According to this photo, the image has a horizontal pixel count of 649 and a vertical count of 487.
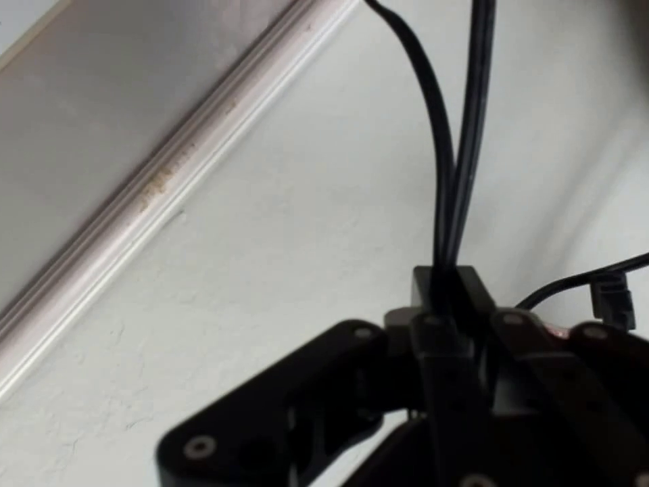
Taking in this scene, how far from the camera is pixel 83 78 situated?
0.307m

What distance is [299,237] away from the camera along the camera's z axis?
342mm

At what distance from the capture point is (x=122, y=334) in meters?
0.320

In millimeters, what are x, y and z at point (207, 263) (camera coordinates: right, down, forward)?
(-76, 13, 330)

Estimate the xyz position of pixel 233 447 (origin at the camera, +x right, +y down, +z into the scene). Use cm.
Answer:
(-1.5, 3.5, 8.5)

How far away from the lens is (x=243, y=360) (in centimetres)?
33.5

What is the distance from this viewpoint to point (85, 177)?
11.99 inches

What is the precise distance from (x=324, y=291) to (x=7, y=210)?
0.643 feet

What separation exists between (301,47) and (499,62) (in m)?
0.150

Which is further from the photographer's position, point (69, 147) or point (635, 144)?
point (635, 144)

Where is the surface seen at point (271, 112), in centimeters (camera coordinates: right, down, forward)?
(-3.5, -8.8, 33.6)

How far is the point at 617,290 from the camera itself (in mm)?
341

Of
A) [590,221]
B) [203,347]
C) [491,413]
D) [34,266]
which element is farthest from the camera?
[590,221]

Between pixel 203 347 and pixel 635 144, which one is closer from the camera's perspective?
pixel 203 347

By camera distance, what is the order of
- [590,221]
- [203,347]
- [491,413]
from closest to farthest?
[491,413] → [203,347] → [590,221]

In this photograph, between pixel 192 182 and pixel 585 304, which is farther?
pixel 585 304

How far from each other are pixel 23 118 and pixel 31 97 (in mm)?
13

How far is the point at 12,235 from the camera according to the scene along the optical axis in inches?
11.64

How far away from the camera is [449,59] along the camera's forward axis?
1.170 feet

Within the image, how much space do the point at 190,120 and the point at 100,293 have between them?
0.399ft

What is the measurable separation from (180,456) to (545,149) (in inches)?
14.47

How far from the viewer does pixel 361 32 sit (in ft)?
1.131

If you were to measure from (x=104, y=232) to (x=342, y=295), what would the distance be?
15.7 centimetres
